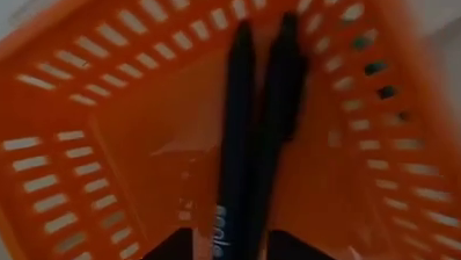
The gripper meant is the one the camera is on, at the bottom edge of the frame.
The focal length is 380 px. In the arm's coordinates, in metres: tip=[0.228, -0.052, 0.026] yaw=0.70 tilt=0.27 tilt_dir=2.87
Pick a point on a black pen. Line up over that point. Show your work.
Black pen: at (226, 203)
Going straight down, the gripper lands at: (240, 227)
Offset right in the picture ≈ -0.005 m
Offset up in the picture ≈ 0.008 m
Picture right, in the arm's axes = (cos(yaw), sin(yaw)) = (cos(0.70), sin(0.70)) = (0.765, 0.644)
Picture up, in the arm's axes = (-sin(yaw), cos(yaw)) = (-0.644, 0.765)
Move = offset right × picture right + offset up × picture up = -0.005 × (0.765, 0.644) + 0.008 × (-0.644, 0.765) = (-0.009, 0.003) m
New position = tip + move = (0.228, -0.052) + (-0.009, 0.003) = (0.219, -0.049) m
Distance to move = √((-0.009)² + 0.003²) = 0.009 m
Lined up already (within 0.02 m)? 0.009 < 0.02, so yes
